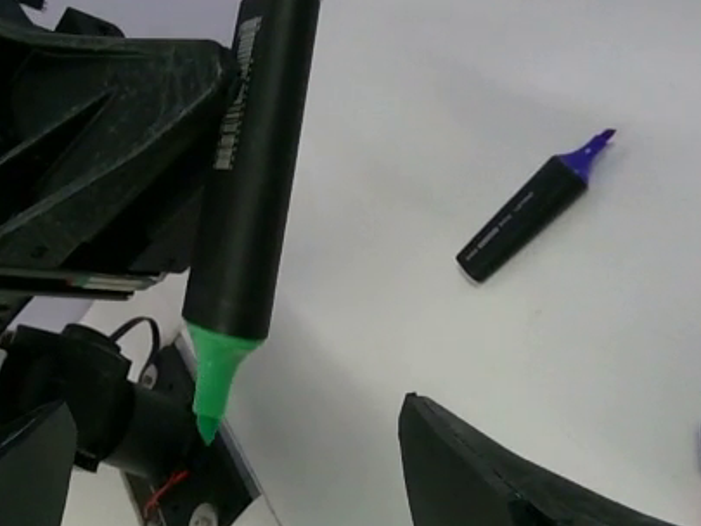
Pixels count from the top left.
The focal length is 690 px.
Along its longest axis, the purple-tipped marker at 561,179 measures 3.9 inches.
The breadth of the purple-tipped marker at 561,179 is about 0.9 inches.
Relative to the camera, the green highlighter at 246,199 sits at a depth of 5.6 inches.
Of the purple-tipped marker at 561,179 and the green cap at 218,352, the one with the larger depth is the purple-tipped marker.
A string stretched from the green highlighter at 246,199 to the green cap at 218,352 would measure 1.3 inches.
